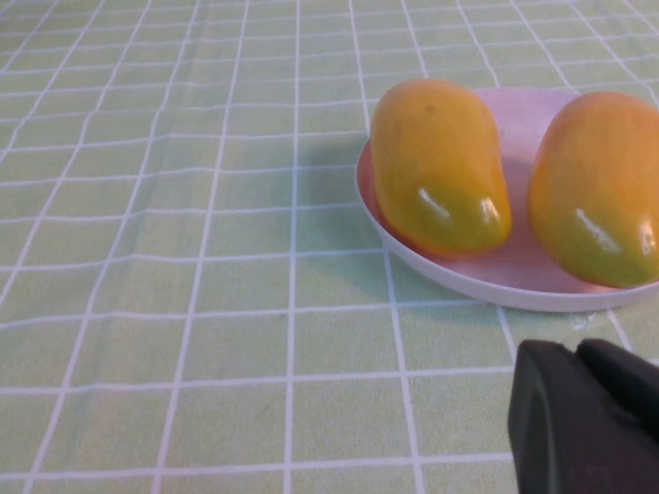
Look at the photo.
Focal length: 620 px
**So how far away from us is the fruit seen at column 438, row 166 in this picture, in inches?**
Estimated at 11.1 inches.

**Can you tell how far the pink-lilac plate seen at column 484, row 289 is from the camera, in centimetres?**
Approximately 27.4 centimetres.

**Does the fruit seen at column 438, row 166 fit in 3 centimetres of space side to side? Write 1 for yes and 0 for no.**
0

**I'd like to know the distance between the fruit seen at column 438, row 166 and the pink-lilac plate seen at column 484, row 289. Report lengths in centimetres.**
I'd say 5.9 centimetres.

